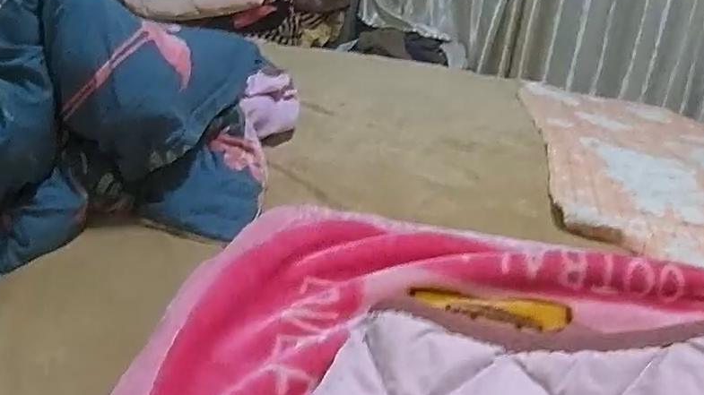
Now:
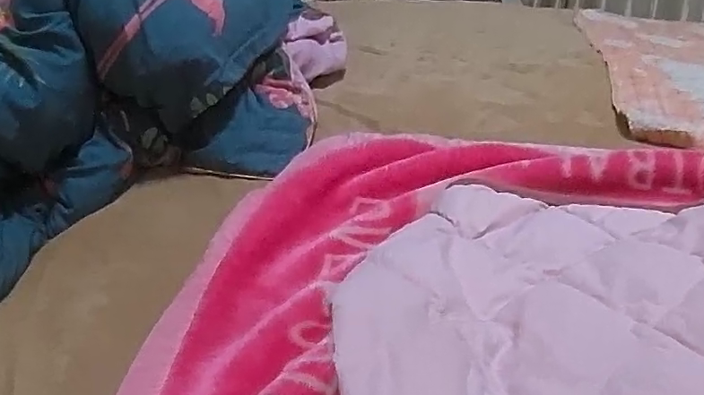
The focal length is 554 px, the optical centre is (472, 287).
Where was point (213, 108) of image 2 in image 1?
[171, 165]
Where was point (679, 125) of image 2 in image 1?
[611, 220]
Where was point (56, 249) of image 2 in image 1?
[10, 288]
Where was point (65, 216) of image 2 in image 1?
[18, 254]
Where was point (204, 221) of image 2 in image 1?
[159, 285]
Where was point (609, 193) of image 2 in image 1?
[542, 290]
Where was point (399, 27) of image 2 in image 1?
[349, 85]
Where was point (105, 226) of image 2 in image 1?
[59, 271]
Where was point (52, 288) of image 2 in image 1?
[7, 331]
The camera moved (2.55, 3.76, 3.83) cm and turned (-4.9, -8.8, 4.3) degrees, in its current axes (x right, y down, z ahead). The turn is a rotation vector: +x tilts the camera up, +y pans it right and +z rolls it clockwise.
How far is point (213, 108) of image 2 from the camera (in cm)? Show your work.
Same point in image 1: (171, 165)
Lens distortion: too large to triangulate
Estimated depth ≈ 58.9 cm
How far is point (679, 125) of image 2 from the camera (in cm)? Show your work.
Same point in image 1: (611, 220)
Lens distortion: too large to triangulate
Estimated depth ≈ 68.4 cm
